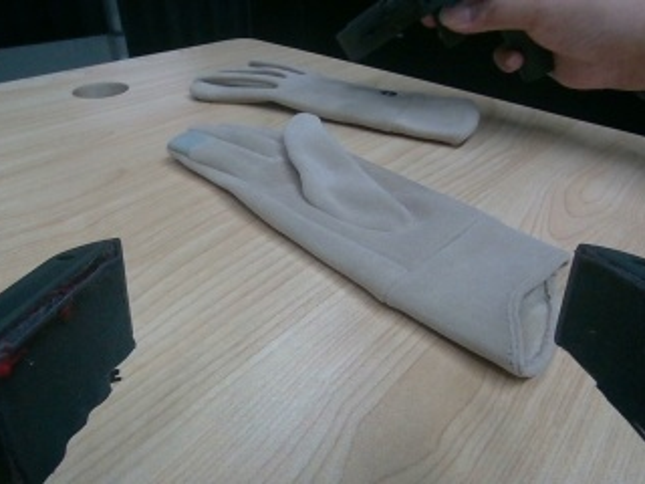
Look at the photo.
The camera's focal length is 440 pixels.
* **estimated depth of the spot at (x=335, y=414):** 143 mm
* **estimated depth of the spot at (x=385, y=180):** 270 mm
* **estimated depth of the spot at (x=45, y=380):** 62 mm
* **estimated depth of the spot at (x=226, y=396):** 145 mm
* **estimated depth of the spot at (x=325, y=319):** 177 mm
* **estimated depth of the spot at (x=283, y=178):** 266 mm
